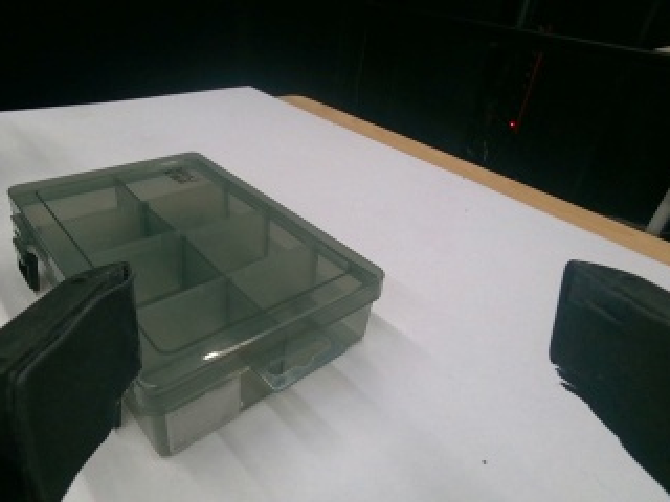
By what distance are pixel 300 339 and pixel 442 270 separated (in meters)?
0.16

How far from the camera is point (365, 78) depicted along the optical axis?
1647 mm

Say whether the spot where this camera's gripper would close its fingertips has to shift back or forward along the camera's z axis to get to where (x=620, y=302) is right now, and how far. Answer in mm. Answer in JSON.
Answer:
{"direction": "back", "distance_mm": 35}

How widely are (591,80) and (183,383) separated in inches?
72.21

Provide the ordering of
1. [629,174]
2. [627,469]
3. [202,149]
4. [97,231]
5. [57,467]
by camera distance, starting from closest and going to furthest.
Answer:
1. [57,467]
2. [627,469]
3. [97,231]
4. [202,149]
5. [629,174]

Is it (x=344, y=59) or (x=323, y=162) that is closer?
(x=323, y=162)

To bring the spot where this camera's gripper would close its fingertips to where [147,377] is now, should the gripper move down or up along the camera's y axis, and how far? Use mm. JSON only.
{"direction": "down", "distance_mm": 40}

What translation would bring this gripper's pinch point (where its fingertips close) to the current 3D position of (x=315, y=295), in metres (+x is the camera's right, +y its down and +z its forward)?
(-0.011, 0.015, 0.105)

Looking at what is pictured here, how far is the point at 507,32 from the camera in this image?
113.7 cm

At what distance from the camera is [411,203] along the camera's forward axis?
42.4 cm

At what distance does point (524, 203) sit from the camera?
0.46 metres

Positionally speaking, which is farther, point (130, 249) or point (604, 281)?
point (130, 249)

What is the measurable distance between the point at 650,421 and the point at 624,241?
0.45 m

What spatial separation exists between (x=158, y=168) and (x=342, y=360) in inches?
7.66

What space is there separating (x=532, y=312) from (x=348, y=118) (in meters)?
0.48

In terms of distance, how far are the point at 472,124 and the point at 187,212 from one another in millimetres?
1566

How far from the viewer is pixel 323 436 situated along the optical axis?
20.7cm

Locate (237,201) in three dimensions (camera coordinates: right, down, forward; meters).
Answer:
(-0.069, -0.035, 0.318)

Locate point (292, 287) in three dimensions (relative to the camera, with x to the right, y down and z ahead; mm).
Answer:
(-26, 22, 268)

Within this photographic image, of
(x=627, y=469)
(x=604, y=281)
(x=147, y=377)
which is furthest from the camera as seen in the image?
(x=627, y=469)

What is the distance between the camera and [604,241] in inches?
16.07

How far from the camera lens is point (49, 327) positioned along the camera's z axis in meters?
0.06

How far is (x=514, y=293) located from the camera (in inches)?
12.73

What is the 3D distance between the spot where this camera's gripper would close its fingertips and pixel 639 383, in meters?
0.06

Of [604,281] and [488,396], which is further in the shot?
[488,396]

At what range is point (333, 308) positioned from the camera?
219 mm

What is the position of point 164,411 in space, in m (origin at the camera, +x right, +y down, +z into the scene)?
(-0.064, 0.060, 0.166)
